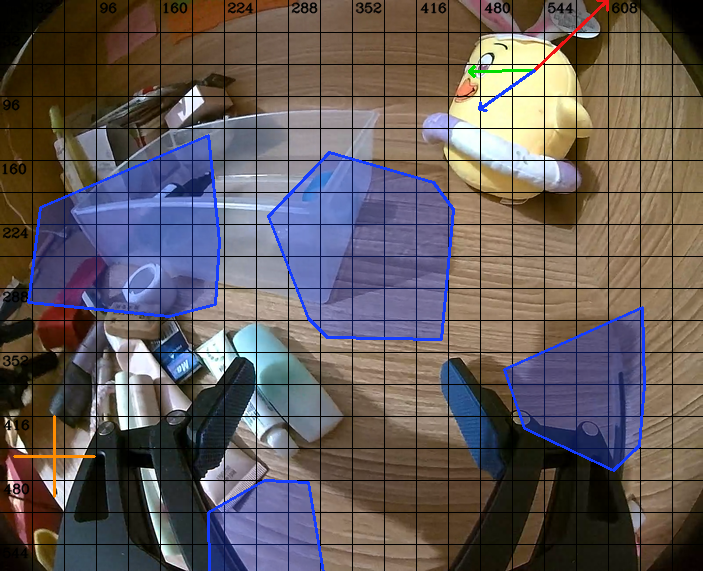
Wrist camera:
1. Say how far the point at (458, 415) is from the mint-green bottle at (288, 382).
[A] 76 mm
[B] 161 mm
[A]
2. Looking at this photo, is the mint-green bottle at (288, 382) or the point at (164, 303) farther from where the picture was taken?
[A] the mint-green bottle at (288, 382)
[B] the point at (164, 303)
[B]
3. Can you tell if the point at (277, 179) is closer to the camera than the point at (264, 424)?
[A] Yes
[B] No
[B]
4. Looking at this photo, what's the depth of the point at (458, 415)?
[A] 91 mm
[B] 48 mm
[A]
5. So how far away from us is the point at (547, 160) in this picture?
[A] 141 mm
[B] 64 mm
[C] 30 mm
[A]
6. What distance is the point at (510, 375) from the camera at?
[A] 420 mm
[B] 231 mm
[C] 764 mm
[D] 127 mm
[D]
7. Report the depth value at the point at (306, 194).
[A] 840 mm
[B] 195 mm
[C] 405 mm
[B]
